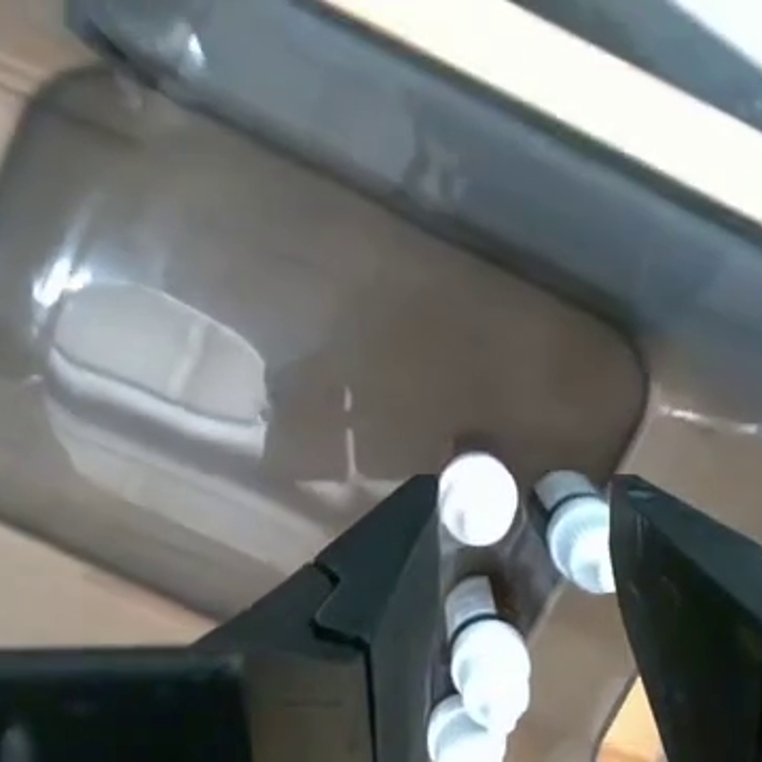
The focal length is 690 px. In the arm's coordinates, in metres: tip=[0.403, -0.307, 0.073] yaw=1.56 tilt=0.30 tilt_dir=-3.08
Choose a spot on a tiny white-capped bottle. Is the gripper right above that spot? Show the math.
Tiny white-capped bottle: at (477, 494)
Where the gripper would land: (512, 440)
Error right in the picture ≈ -0.009 m
Error up in the picture ≈ -0.004 m
Picture right, in the arm's axes = (cos(yaw), sin(yaw)) = (cos(1.56), sin(1.56)) = (0.011, 1.000)
Picture up, in the arm's axes = (-sin(yaw), cos(yaw)) = (-1.000, 0.011)
Move = error right × picture right + error up × picture up = -0.009 × (0.011, 1.000) + (-0.004) × (-1.000, 0.011) = (0.004, -0.009) m
New position = tip + move = (0.403, -0.307) + (0.004, -0.009) = (0.407, -0.316) m
Length of the move = √(0.004² + (-0.009)²) = 0.010 m
Lined up (within 0.02 m)? 0.010 < 0.02, so yes
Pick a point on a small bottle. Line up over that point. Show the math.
Small bottle: at (490, 655)
Where the gripper would land: (512, 440)
Error right in the picture ≈ -0.007 m
Error up in the picture ≈ -0.041 m
Picture right, in the arm's axes = (cos(yaw), sin(yaw)) = (cos(1.56), sin(1.56)) = (0.011, 1.000)
Picture up, in the arm's axes = (-sin(yaw), cos(yaw)) = (-1.000, 0.011)
Move = error right × picture right + error up × picture up = -0.007 × (0.011, 1.000) + (-0.041) × (-1.000, 0.011) = (0.041, -0.007) m
New position = tip + move = (0.403, -0.307) + (0.041, -0.007) = (0.444, -0.314) m
Length of the move = √(0.041² + (-0.007)²) = 0.042 m
Already lined up (within 0.02 m)? 0.042 ≥ 0.02, so no
